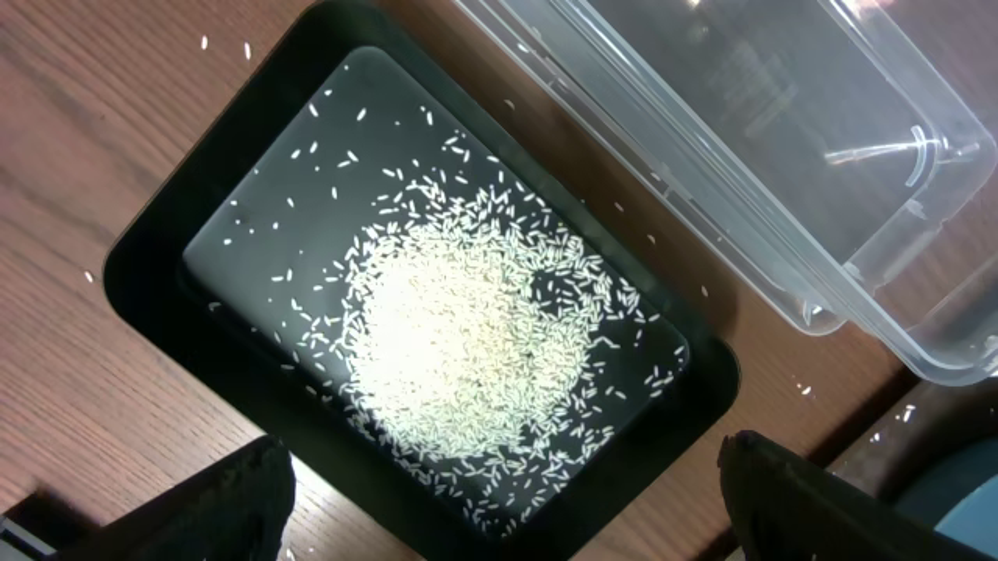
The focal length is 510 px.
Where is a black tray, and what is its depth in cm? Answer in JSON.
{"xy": [153, 295], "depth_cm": 25.4}
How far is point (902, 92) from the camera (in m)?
0.260
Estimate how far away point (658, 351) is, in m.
0.284
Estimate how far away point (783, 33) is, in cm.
25.3
